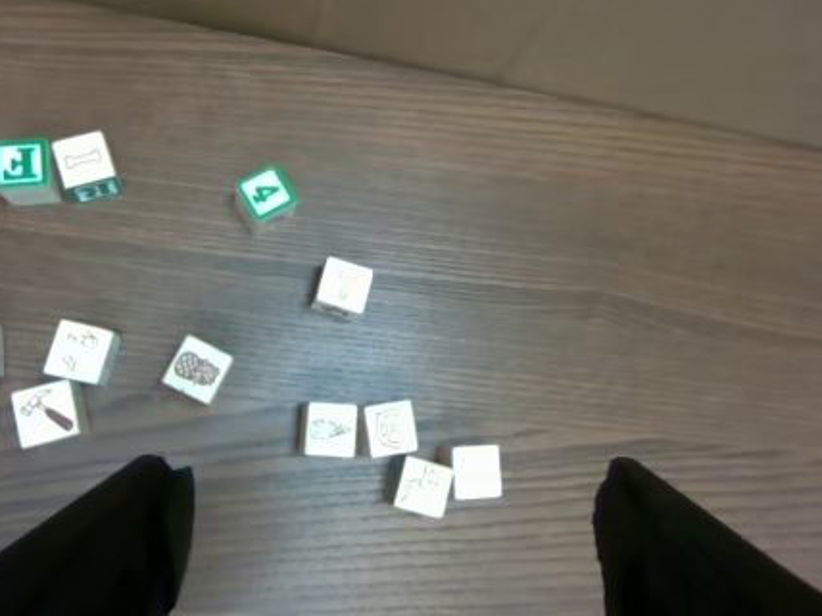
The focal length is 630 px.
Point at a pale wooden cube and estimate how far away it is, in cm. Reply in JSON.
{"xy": [50, 407], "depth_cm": 33.7}
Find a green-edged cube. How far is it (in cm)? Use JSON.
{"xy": [24, 183], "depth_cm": 36.1}
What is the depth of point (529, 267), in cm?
45.2
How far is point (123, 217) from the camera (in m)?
0.399
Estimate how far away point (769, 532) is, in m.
0.443
